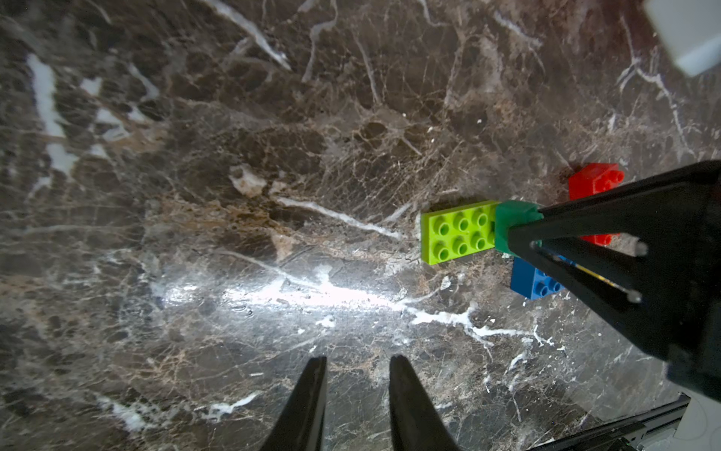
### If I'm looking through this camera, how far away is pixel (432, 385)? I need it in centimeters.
21.3 cm.

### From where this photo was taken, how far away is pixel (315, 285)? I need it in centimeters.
15.2 cm.

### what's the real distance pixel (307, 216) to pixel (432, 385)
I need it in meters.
0.175 m.

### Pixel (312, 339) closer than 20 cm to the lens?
Yes.

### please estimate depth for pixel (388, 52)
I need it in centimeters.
13.8 cm.

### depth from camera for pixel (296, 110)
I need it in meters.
0.127 m.

